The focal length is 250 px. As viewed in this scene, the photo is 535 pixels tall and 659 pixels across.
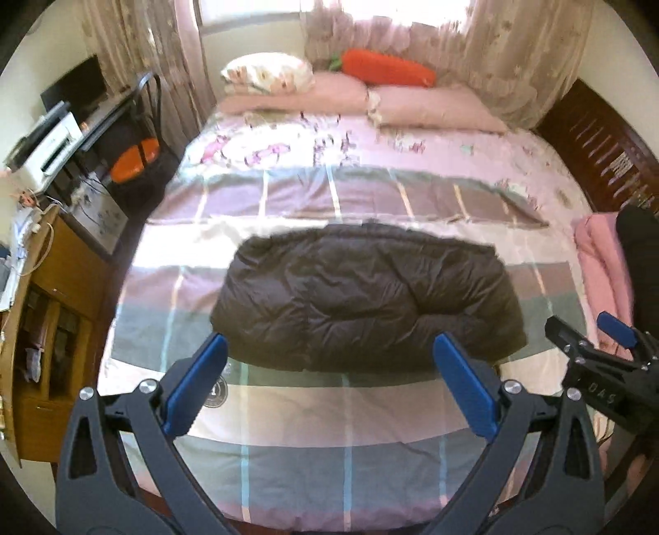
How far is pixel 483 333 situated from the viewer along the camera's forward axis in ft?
1.320

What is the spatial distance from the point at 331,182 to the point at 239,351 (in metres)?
0.526

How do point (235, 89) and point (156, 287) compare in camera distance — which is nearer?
point (156, 287)

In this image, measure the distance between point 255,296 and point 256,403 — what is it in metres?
0.221

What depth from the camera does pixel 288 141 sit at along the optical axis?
2.713 ft

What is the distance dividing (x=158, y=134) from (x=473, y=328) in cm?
156.6

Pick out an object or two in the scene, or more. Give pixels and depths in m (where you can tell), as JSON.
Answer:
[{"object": "carrot-shaped cushion", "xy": [391, 68], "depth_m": 0.926}, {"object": "wooden desk", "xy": [50, 288]}, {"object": "dark brown puffer jacket", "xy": [367, 296], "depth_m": 0.410}, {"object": "bed", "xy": [330, 449], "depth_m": 0.399}]

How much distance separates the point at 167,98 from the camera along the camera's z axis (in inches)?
37.29

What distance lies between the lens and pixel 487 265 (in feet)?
1.493

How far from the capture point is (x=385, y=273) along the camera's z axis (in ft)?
1.389

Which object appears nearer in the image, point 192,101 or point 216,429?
point 216,429

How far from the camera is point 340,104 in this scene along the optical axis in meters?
0.920

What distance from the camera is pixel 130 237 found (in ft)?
3.889

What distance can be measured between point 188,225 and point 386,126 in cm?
81.9

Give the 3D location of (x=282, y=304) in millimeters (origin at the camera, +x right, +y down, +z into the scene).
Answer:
(-79, 67, 416)

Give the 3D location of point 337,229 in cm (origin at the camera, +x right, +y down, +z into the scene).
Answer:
(1.6, -6.7, 48.0)

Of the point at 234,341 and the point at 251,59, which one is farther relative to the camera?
the point at 251,59

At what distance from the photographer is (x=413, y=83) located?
96.3 cm
